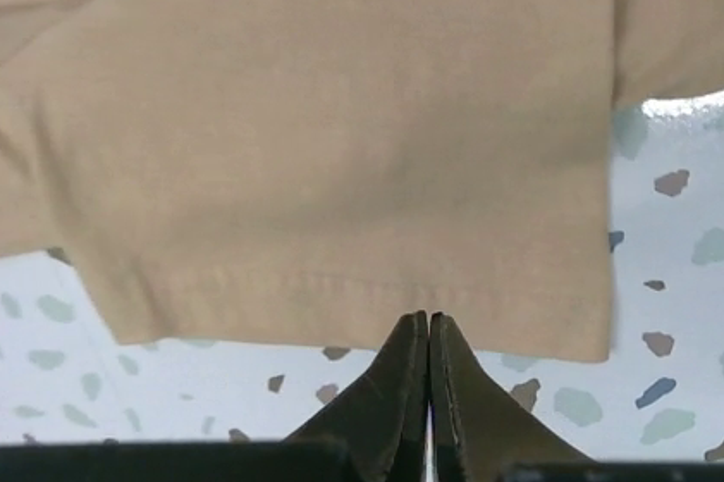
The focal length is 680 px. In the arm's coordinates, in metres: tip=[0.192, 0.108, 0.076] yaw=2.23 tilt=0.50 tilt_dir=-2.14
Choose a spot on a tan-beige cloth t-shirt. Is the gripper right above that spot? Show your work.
Tan-beige cloth t-shirt: at (315, 119)
Spot straight below the gripper: (473, 219)
Error right in the picture ~ -0.045 m
Error up in the picture ~ 0.033 m
Picture right, in the arm's axes = (cos(yaw), sin(yaw)) = (cos(2.23), sin(2.23)) = (-0.612, 0.790)
Picture up, in the arm's axes = (-sin(yaw), cos(yaw)) = (-0.790, -0.612)
Move = error right * picture right + error up * picture up = -0.045 * (-0.612, 0.790) + 0.033 * (-0.790, -0.612) = (0.001, -0.056) m
New position = tip + move = (0.192, 0.108) + (0.001, -0.056) = (0.193, 0.052) m
Distance to move = sqrt(0.001**2 + (-0.056)**2) = 0.056 m
Lined up (within 0.02 m)? 0.056 >= 0.02, so no
